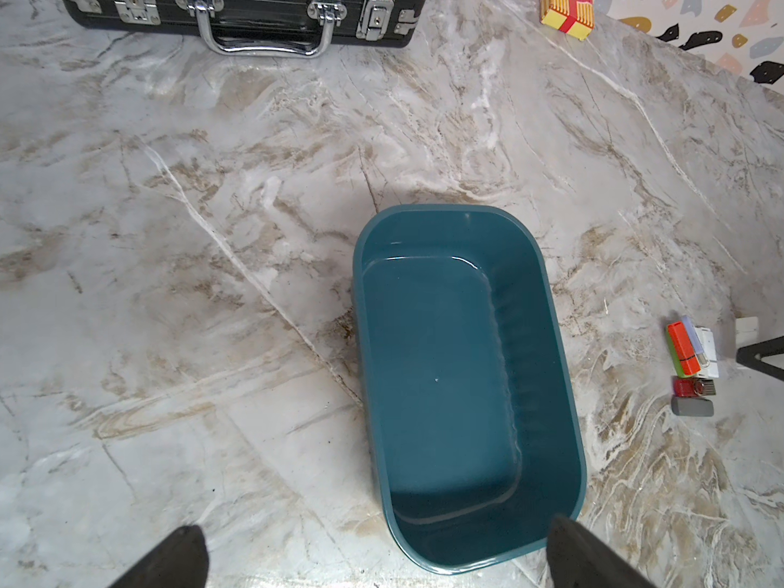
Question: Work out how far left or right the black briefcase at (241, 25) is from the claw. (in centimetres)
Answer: Left: 11.7cm.

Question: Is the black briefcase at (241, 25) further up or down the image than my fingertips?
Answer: Up.

